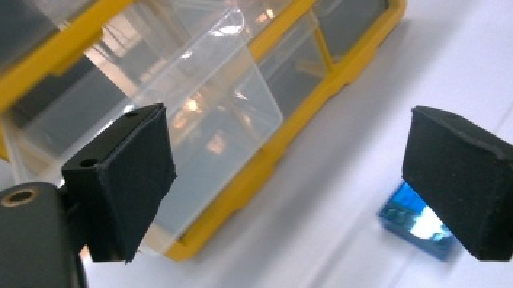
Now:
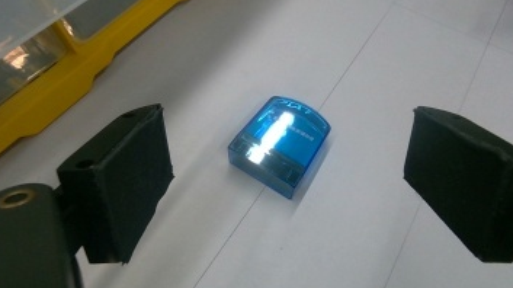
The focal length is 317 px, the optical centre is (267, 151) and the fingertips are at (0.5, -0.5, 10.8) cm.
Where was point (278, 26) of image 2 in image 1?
[417, 101]
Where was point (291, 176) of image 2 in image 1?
[441, 240]
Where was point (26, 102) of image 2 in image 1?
[237, 187]
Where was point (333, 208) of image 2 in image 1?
[495, 273]
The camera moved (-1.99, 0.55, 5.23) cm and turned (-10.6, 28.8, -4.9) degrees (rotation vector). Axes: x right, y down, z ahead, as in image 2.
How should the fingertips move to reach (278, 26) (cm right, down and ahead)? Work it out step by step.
Same point in image 1: (417, 101)
Lens distortion: small
Without the rotation = (417, 101) rotated by (10.6, -28.8, 4.9) degrees = (256, 51)
Parallax in y = 51 - 26 = 25 px
Pixels from centre = 51 - 151 = -100 px
Depth = (focal length * move down - pixels from centre * move ahead) / parallax = (317 * 0.55 - (-100) * 5.23) / 25 = (174.35 - (-523)) / 25 = 697.35 / 25 = 27.9 cm
Right of the camera = (x - centre x) * depth / focal length = (278 - 267) * 27.9 / 317 = 1.0 cm
Down from the camera = (y - centre y) * depth / focal length = (26 - 151) * 27.9 / 317 = -11.0 cm
From the fingertips = (right, down, depth) - fingertips = (1.0, -11.0, 27.9) - (0.5, -0.5, 10.8) = (0.5, -10.5, 17.1) cm
Would closing now pinch that exact spot? no
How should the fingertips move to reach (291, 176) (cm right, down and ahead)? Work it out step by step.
Same point in image 1: (441, 240)
Lens distortion: small
Without the rotation = (441, 240) rotated by (10.6, -28.8, 4.9) degrees = (260, 177)
Parallax in x = 260 - 291 = -31 px
Pixels from centre = 260 - 267 = -7 px
Depth = (focal length * move right - pixels from centre * move ahead) / parallax = (317 * (-1.99) - (-7) * 5.23) / (-31) = (-630.83 - (-36.61)) / (-31) = -594.22 / (-31) = 19.2 cm
Right of the camera = (x - centre x) * depth / focal length = (291 - 267) * 19.2 / 317 = 1.5 cm
Down from the camera = (y - centre y) * depth / focal length = (176 - 151) * 19.2 / 317 = 1.5 cm
From the fingertips = (right, down, depth) - fingertips = (1.5, 1.5, 19.2) - (0.5, -0.5, 10.8) = (1.0, 2.0, 8.4) cm
Would closing now pinch that exact spot? no
